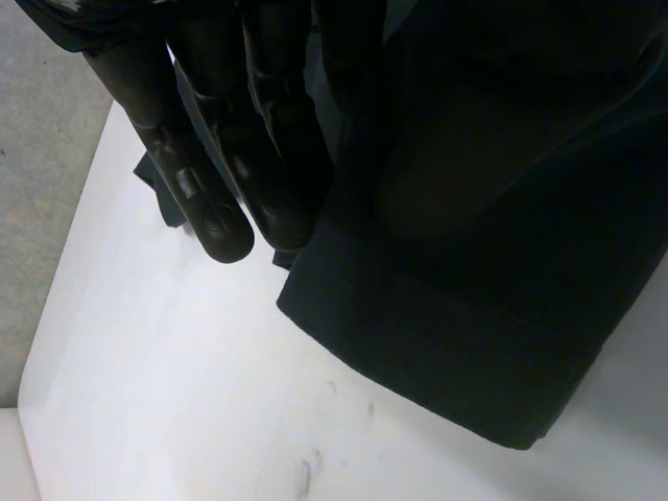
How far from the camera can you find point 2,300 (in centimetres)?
57.4

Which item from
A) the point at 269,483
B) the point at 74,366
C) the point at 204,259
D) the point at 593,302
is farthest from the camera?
the point at 74,366

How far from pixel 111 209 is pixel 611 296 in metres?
0.528

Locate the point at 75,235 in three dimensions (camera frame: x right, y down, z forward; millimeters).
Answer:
(-369, -27, 578)

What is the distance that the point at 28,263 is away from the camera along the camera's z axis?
1.914ft

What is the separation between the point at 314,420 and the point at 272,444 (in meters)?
0.034

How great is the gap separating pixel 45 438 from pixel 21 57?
0.479 m

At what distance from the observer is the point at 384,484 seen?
170 mm

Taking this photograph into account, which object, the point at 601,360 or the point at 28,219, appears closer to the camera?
the point at 601,360

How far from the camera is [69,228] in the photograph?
0.606 metres

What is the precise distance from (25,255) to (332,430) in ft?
1.934

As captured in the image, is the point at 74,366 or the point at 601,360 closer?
the point at 601,360

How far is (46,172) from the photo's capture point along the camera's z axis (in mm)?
570

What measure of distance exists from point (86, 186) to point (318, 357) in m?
0.554

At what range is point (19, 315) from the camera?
59.2 cm

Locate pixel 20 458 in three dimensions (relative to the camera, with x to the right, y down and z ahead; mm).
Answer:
(-395, 257, 510)

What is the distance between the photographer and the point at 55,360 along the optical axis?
521 millimetres

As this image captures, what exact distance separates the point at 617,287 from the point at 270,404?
0.175 meters

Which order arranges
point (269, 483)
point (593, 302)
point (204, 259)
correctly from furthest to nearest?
point (204, 259)
point (269, 483)
point (593, 302)

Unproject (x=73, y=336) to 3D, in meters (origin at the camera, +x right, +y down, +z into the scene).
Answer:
(-0.318, 0.101, 0.494)

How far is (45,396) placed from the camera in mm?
522

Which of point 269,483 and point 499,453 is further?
point 269,483

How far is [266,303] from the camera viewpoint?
9.73 inches
